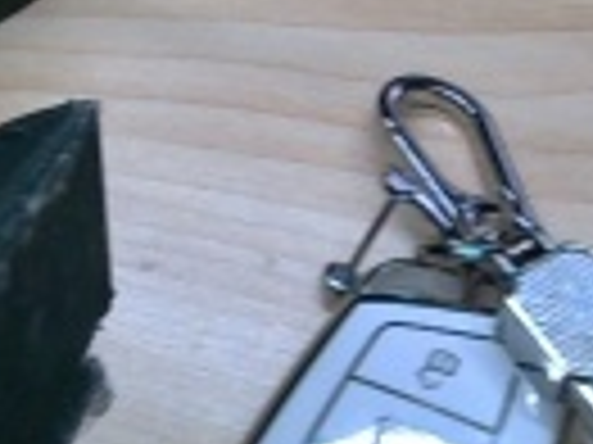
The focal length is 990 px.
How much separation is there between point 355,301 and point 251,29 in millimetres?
71

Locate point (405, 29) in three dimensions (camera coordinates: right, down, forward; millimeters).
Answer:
(22, -38, 190)

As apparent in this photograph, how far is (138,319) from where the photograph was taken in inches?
6.21

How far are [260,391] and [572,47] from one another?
9.1 centimetres

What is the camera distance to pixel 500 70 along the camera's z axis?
18.4 cm

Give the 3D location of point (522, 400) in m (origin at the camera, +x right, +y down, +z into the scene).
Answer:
(0.030, 0.023, 0.130)

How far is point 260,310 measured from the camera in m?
0.158

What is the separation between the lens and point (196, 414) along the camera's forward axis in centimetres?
14.9

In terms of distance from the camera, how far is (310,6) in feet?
0.639

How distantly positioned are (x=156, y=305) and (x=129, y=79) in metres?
0.049

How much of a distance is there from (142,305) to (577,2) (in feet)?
0.345

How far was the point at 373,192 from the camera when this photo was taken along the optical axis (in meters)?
0.170

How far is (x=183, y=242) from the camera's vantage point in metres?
0.165

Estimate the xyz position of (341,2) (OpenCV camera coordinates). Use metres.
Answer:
(0.009, -0.044, 0.195)

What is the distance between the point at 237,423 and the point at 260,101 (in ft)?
0.202

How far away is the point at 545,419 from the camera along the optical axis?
0.129 meters

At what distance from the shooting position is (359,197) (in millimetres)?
169

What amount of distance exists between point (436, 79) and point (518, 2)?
0.105ft
